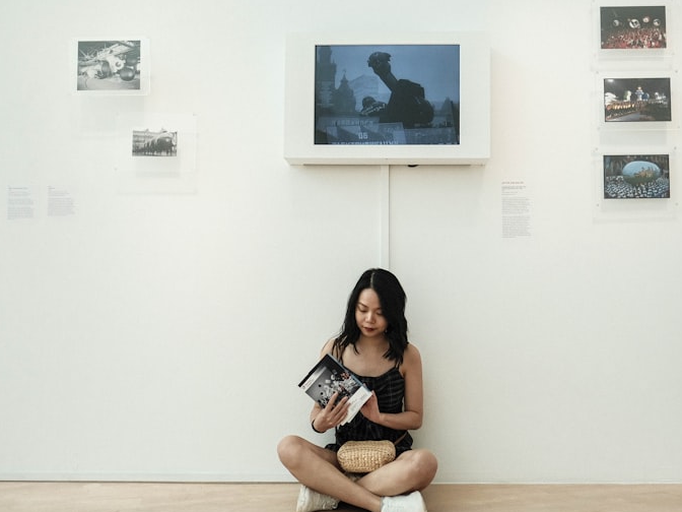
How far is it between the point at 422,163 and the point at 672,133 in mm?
1148

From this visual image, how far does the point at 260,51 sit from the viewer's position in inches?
115

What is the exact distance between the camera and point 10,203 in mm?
2988

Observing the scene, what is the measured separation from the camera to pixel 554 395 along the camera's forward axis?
276 centimetres

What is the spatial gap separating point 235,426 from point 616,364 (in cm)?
173

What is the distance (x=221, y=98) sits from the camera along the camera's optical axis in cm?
293

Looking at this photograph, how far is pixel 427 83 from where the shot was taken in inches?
107

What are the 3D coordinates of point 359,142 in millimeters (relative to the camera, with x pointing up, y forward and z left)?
(491, 2737, -84)

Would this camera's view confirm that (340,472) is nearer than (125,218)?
Yes

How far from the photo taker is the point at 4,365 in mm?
2949

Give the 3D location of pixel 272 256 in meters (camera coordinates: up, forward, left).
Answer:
(0.00, 2.88, 0.31)

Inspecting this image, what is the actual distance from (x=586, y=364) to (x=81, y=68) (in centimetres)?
265

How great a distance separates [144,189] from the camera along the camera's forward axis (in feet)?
9.65

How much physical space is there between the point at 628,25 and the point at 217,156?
77.2 inches

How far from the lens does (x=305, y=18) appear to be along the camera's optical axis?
9.58 ft

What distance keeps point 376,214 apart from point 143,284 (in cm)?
110

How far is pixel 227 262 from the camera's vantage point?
290 centimetres

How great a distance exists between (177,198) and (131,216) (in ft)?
0.74

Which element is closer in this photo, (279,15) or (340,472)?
(340,472)

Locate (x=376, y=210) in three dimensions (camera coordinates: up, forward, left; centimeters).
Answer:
(21, 286, -16)
